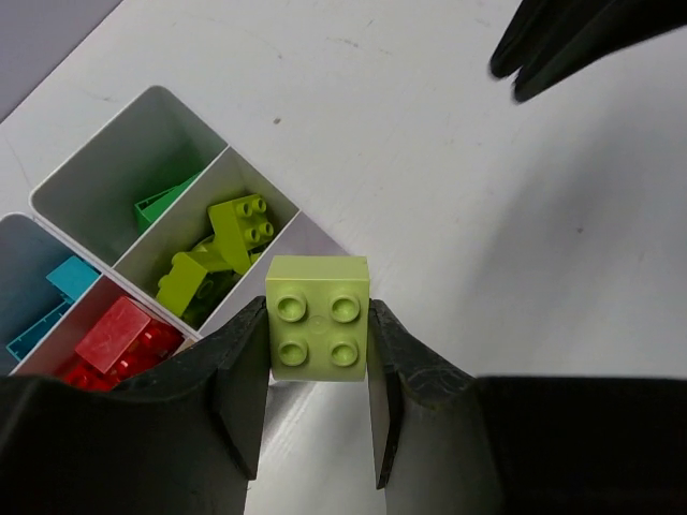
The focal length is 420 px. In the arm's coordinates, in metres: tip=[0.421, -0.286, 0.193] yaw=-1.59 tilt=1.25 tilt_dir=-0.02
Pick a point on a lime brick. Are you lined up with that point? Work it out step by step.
Lime brick: at (318, 295)
Going straight down, the gripper lands at: (320, 308)
Offset right in the picture: about 0.000 m
Offset up in the picture: about -0.002 m
Picture right, in the arm's axes = (cos(yaw), sin(yaw)) = (cos(-1.59), sin(-1.59)) = (-0.019, -1.000)
Picture up, in the arm's axes = (-sin(yaw), cos(yaw)) = (1.000, -0.019)
Move = offset right * picture right + offset up * picture up = 0.000 * (-0.019, -1.000) + (-0.002) * (1.000, -0.019) = (-0.002, 0.000) m
New position = tip + move = (0.421, -0.286) + (-0.002, 0.000) = (0.419, -0.286) m
Length of the move = sqrt((-0.002)^2 + 0.000^2) = 0.002 m
Lined up (within 0.02 m)? 0.002 < 0.02, so yes
